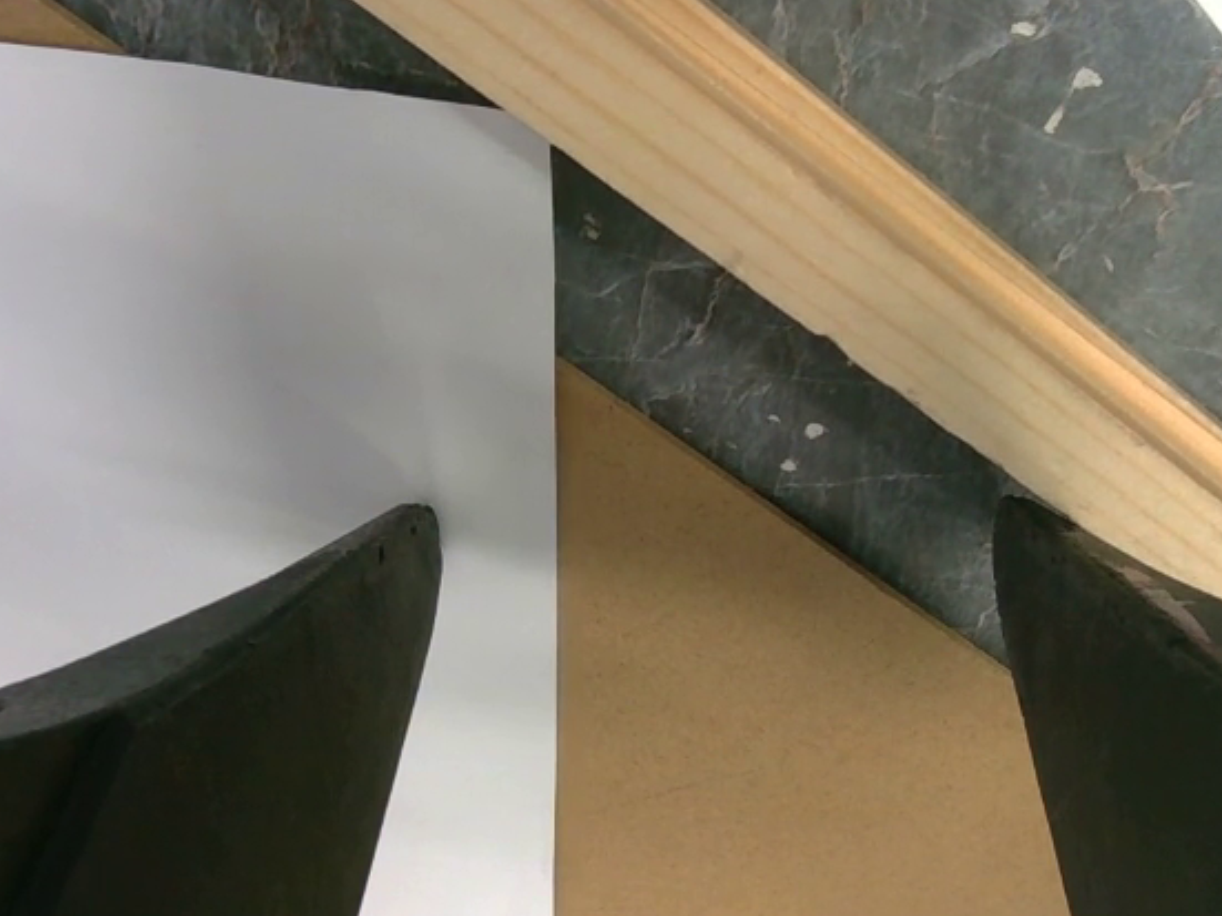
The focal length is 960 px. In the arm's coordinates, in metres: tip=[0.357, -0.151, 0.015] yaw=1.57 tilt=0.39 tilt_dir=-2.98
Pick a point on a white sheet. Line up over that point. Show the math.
White sheet: at (165, 287)
Where the gripper would land: (713, 511)
Gap right in the picture ~ -0.079 m
Gap up in the picture ~ 0.037 m
Picture right, in the arm's axes = (cos(yaw), sin(yaw)) = (cos(1.57), sin(1.57)) = (0.001, 1.000)
Picture up, in the arm's axes = (-sin(yaw), cos(yaw)) = (-1.000, 0.001)
Move = gap right * picture right + gap up * picture up = -0.079 * (0.001, 1.000) + 0.037 * (-1.000, 0.001) = (-0.037, -0.079) m
Target = tip + move = (0.357, -0.151) + (-0.037, -0.079) = (0.320, -0.230) m
Length of the move = sqrt((-0.037)**2 + (-0.079)**2) = 0.087 m
Lined up to begin with (within 0.02 m)? 0.087 >= 0.02, so no
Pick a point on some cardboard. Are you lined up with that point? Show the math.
Cardboard: at (797, 781)
Where the gripper would land: (713, 511)
Gap right in the picture ~ 0.016 m
Gap up in the picture ~ -0.062 m
Picture right, in the arm's axes = (cos(yaw), sin(yaw)) = (cos(1.57), sin(1.57)) = (0.001, 1.000)
Picture up, in the arm's axes = (-sin(yaw), cos(yaw)) = (-1.000, 0.001)
Move = gap right * picture right + gap up * picture up = 0.016 * (0.001, 1.000) + (-0.062) * (-1.000, 0.001) = (0.062, 0.016) m
Target = tip + move = (0.357, -0.151) + (0.062, 0.016) = (0.419, -0.135) m
Length of the move = sqrt(0.062**2 + 0.016**2) = 0.064 m
Lined up (within 0.02 m)? 0.064 >= 0.02, so no
